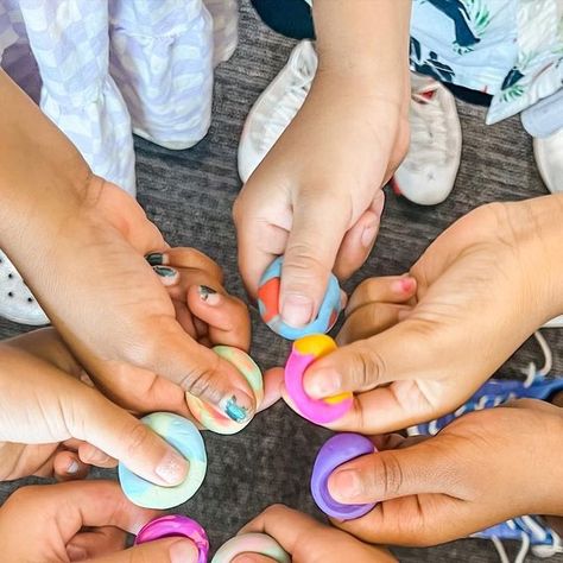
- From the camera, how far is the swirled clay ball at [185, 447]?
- about 0.533m
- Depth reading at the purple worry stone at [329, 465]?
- about 0.538m
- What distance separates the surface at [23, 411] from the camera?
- about 0.518m
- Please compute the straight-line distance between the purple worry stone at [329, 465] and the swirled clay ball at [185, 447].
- about 0.063m
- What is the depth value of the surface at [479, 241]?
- about 0.565m
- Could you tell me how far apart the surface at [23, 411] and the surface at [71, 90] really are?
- about 0.156m
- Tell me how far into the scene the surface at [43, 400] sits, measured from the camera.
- about 0.520m
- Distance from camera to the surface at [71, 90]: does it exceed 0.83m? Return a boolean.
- false
